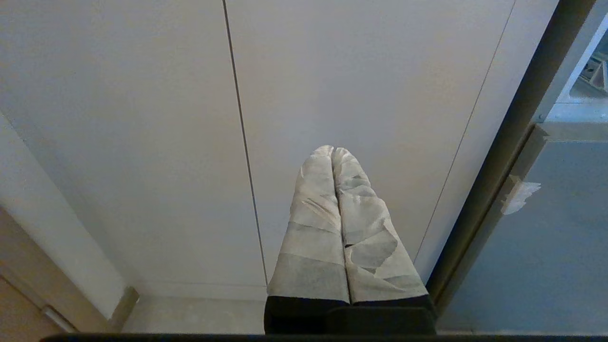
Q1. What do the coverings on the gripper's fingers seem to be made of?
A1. Pale tape or fabric

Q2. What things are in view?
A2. Wrapped gripper fingers, pale panels, a blue-grey panel, part of the floor

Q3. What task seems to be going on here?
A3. The gripper seems to be facing a flat, pale panelled surface, perhaps to open a cabinet door, but the task isn't clear.

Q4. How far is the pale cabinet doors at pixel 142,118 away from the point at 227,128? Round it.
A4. 0.21 metres

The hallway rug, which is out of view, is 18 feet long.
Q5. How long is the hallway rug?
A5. 18 feet

